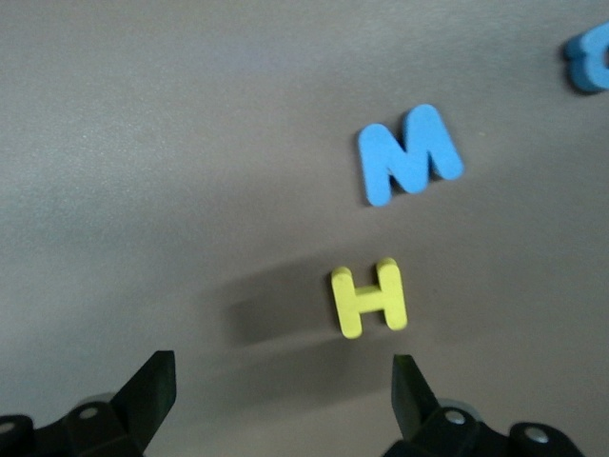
[request] what depth is the point at [231, 61] at
Tell me briefly.
[reply] It's roughly 0.140 meters from the lens.
[request] If I'm looking through this camera, how far away is the point at [26, 197]? Tell me briefly.
[reply] Depth: 0.155 meters.
[request] Camera-to-point at [46, 267] range? Tell me briefly.
[reply] The camera is 0.164 meters from the point at [46, 267].
[request] I want the one farther from the camera, the point at [333, 410] or the point at [559, 160]. Tell me briefly.
[reply] The point at [333, 410] sits farther back.
[request] The point at [256, 342] is how far from the camera? Tell me briefly.
[reply] About 0.175 meters.
[request] Range to the point at [22, 158]? Tell me briefly.
[reply] Close to 0.150 meters.
